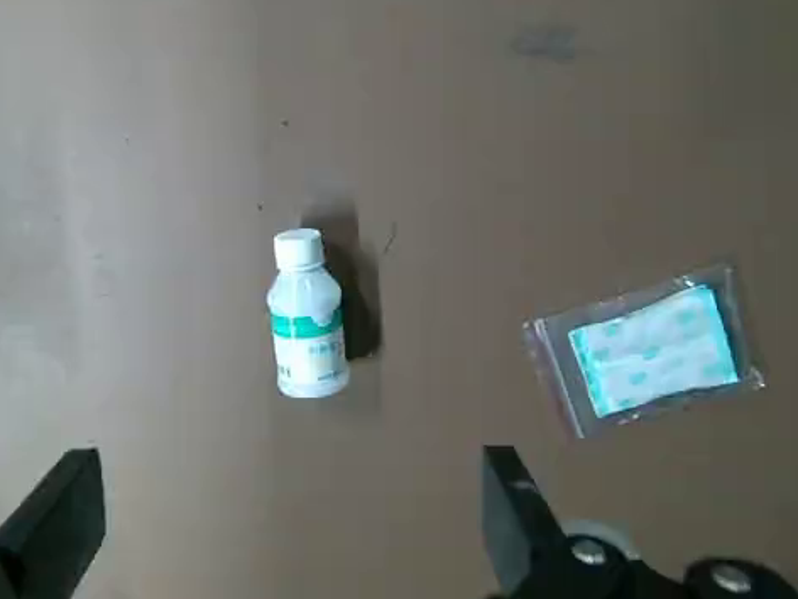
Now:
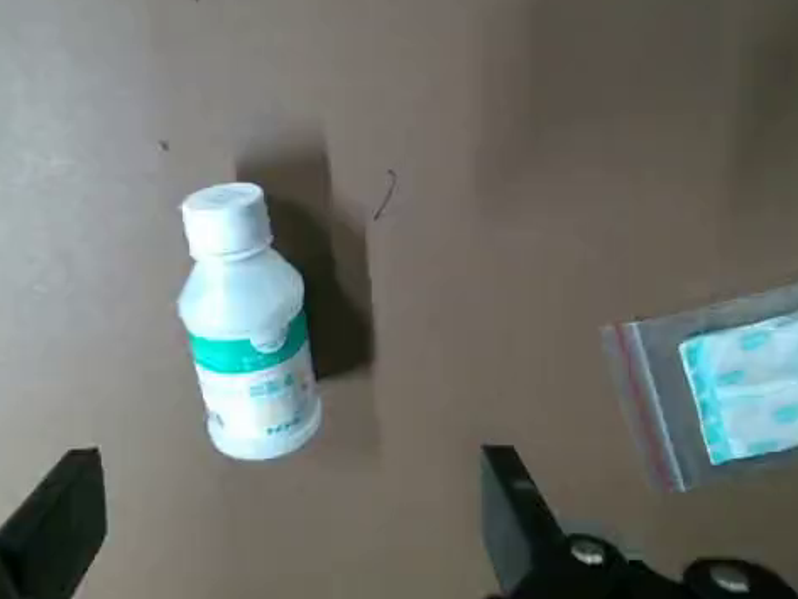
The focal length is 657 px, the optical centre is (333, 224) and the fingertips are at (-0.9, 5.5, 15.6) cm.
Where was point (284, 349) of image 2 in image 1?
[330, 326]
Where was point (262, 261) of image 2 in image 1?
[319, 272]
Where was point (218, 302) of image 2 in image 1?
[292, 294]
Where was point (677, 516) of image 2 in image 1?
[579, 459]
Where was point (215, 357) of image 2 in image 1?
[287, 328]
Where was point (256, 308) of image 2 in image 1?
[315, 298]
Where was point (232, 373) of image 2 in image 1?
[298, 338]
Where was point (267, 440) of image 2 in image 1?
[317, 385]
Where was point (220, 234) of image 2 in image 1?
[297, 254]
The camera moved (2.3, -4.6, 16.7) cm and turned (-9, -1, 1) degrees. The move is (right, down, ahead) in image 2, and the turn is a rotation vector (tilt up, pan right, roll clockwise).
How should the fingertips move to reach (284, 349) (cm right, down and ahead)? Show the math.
Match in image 1: (330, 326)
Lens distortion: small
Without the rotation = (330, 326) rotated by (9, 1, -1) degrees = (342, 222)
Disparity in y = 222 - 349 = -127 px
Pixels from centre = 222 - 224 = -2 px
Depth = (focal length * move down - pixels from centre * move ahead) / disparity = (657 * (-4.6) - (-2) * 16.7) / (-127) = (-3022.2 - (-33.4)) / (-127) = -2988.8 / (-127) = 23.5 cm
Right of the camera = (x - centre x) * depth / focal length = (284 - 333) * 23.5 / 657 = -1.8 cm
Down from the camera = (y - centre y) * depth / focal length = (349 - 224) * 23.5 / 657 = 4.5 cm
From the fingertips = (right, down, depth) - fingertips = (-1.8, 4.5, 23.5) - (-0.9, 5.5, 15.6) = (-0.9, -1.0, 7.9) cm
Would closing now pinch that exact spot? no
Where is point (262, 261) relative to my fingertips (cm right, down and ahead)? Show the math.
Match in image 1: (319, 272)
Lens distortion: small
Without the rotation = (319, 272) rotated by (9, 1, -1) degrees = (330, 169)
Disparity in y = 169 - 261 = -92 px
Pixels from centre = 169 - 224 = -55 px
Depth = (focal length * move down - pixels from centre * move ahead) / disparity = (657 * (-4.6) - (-55) * 16.7) / (-92) = (-3022.2 - (-918.5)) / (-92) = -2103.7 / (-92) = 22.9 cm
Right of the camera = (x - centre x) * depth / focal length = (262 - 333) * 22.9 / 657 = -2.5 cm
Down from the camera = (y - centre y) * depth / focal length = (261 - 224) * 22.9 / 657 = 1.3 cm
From the fingertips = (right, down, depth) - fingertips = (-2.5, 1.3, 22.9) - (-0.9, 5.5, 15.6) = (-1.6, -4.2, 7.3) cm
Would closing now pinch that exact spot? no
